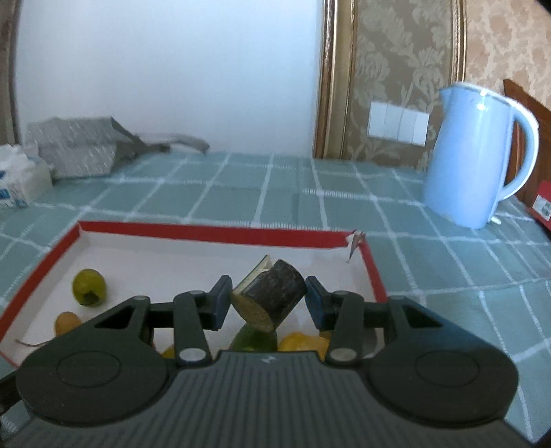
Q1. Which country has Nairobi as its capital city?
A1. Nairobi is the capital city of Kenya.

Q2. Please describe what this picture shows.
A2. A black gripper holds a dark chunk with a pale edge above a white, red-rimmed tray containing several rounded items, on a table with a light blue jug and other objects further back.

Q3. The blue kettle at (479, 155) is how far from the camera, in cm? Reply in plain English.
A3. Its depth is about 29.4 centimetres.

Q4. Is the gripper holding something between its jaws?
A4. Yes, the gripper is holding a dark chunk between its jaws.

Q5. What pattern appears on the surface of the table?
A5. The table surface has a pattern of pale lines crossing on a blue-green background.

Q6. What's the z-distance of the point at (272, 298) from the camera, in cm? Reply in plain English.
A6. That's 12.0 centimetres.

